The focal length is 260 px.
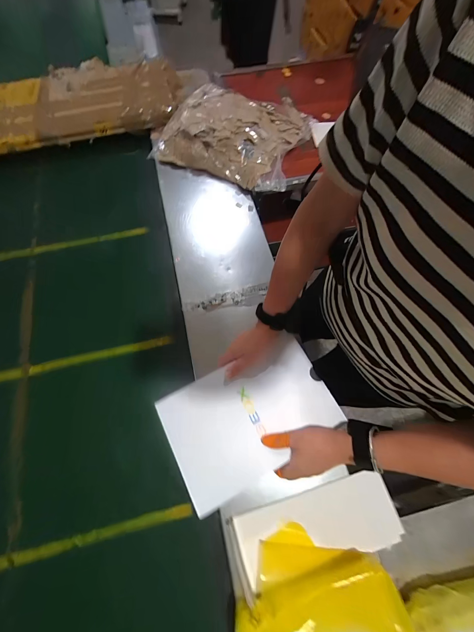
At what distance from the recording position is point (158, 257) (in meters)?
0.817

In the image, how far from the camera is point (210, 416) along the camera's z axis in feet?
1.654

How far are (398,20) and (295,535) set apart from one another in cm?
175.6

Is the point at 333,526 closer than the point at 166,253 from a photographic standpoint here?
Yes

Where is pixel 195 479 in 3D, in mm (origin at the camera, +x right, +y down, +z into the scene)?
(-74, 269, 459)

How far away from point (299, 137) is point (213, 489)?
977 millimetres

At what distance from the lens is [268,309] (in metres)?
0.458

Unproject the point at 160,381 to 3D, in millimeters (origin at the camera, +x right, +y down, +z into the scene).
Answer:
(-249, 198, 830)

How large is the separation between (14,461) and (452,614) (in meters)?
0.936

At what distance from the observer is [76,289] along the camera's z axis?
728 millimetres

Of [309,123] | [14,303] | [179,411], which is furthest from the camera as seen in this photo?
[309,123]

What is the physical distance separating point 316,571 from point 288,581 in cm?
5.4

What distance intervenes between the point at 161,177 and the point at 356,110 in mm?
736

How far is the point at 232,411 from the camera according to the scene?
515 mm

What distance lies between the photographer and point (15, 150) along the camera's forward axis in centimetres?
78.8

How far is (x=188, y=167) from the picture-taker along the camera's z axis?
797 millimetres

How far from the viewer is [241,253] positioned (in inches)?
34.66

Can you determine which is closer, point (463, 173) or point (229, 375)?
point (463, 173)

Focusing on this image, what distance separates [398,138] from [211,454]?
50.8 centimetres

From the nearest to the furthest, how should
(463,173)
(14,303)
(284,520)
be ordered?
1. (463,173)
2. (284,520)
3. (14,303)

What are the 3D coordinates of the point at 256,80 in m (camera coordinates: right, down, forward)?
(0.073, -0.948, 0.951)

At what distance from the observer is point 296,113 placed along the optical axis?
0.840 meters

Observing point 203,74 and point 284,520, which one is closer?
point 284,520
